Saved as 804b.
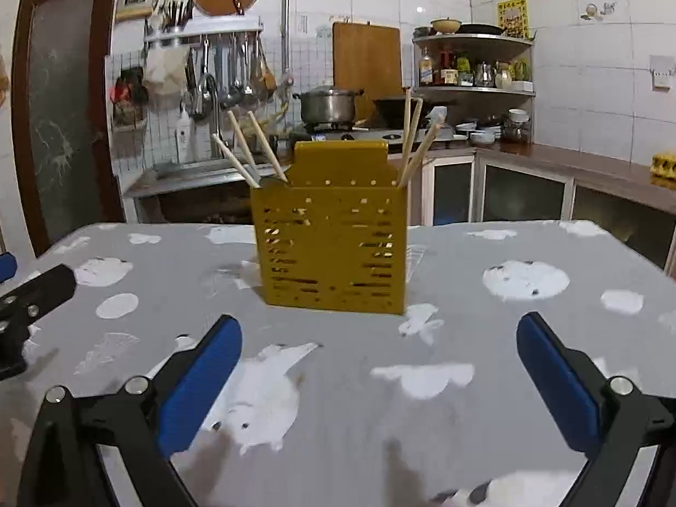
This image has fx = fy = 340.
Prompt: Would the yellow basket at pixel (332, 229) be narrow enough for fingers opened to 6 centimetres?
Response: no

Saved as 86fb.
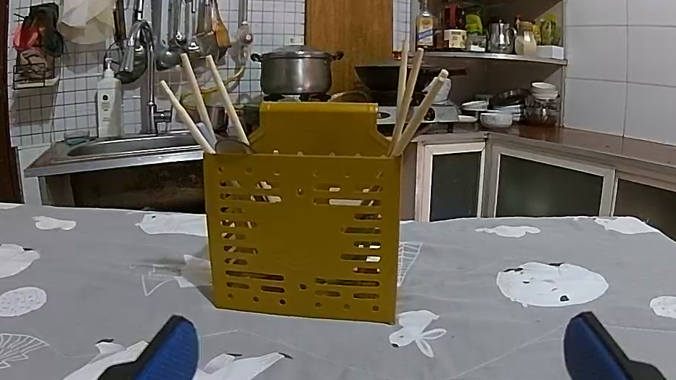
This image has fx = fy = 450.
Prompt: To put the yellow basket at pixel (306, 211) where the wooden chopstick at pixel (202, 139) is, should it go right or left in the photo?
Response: left

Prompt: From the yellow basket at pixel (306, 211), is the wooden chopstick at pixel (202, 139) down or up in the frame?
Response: up

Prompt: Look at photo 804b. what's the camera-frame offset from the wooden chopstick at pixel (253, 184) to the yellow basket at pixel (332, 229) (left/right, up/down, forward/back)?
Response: right by 7.8 centimetres / down by 4.2 centimetres / forward by 0.3 centimetres

